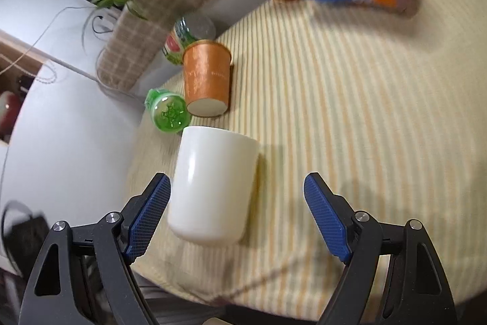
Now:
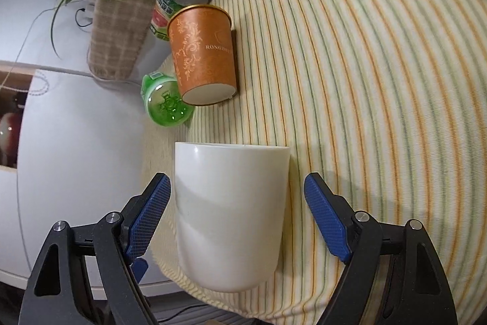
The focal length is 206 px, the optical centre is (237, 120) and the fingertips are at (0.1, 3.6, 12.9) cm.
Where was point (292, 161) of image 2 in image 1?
[261, 157]
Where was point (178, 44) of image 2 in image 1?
[191, 67]
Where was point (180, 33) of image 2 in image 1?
[194, 59]
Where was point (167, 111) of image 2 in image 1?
[168, 119]
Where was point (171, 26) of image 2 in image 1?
[187, 52]
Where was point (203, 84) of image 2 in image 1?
[206, 97]
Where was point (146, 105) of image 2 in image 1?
[152, 112]
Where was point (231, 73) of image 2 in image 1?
[225, 95]
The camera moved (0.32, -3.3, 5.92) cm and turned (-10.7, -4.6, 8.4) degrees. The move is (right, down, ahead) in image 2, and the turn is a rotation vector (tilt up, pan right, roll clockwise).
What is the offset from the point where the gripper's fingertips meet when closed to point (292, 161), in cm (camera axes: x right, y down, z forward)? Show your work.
Match in image 1: (261, 157)
Lens distortion: small
Without the rotation = (261, 157) rotated by (10.7, 4.6, -8.4) degrees = (280, 113)
Parallax in y = 113 − 161 = -48 px
Pixels from centre = 113 − 120 = -7 px
Depth = (focal length × move down − pixels from centre × move ahead) ÷ parallax = (206 × (-3.3) − (-7) × 5.92) ÷ (-48) = (-679.8 − (-41.44)) ÷ (-48) = -638.36 ÷ (-48) = 13.3 cm
Right of the camera ≈ 3.7 cm
Down from the camera ≈ 2.7 cm
Offset = (right, down, depth) − fingertips = (3.7, 2.7, 13.3) − (0.1, 3.6, 12.9) = (3.6, -0.9, 0.4) cm
Would the fingertips close on that exact spot? maybe
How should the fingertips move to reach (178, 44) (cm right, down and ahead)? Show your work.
Match in image 1: (191, 67)
Lens distortion: too large to triangulate
Depth by eye ≈ 17.5 cm
Right of the camera ≈ -5.5 cm
Down from the camera ≈ -6.9 cm
Offset = (right, down, depth) − fingertips = (-5.5, -6.9, 17.5) − (0.1, 3.6, 12.9) = (-5.6, -10.5, 4.6) cm
Would the fingertips close on that exact spot? no
